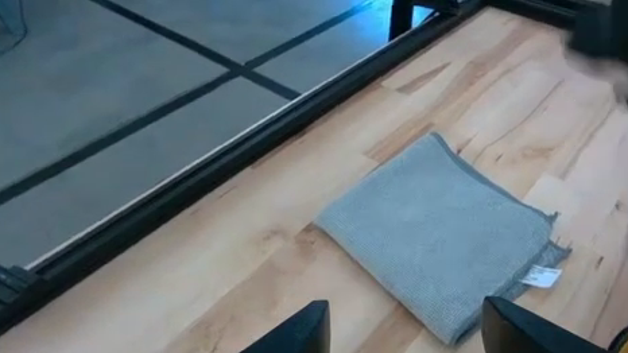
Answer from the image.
Input: At which pixel can you see the grey cloth, and how far away, in inches?
Output: (444,233), 14.0 inches
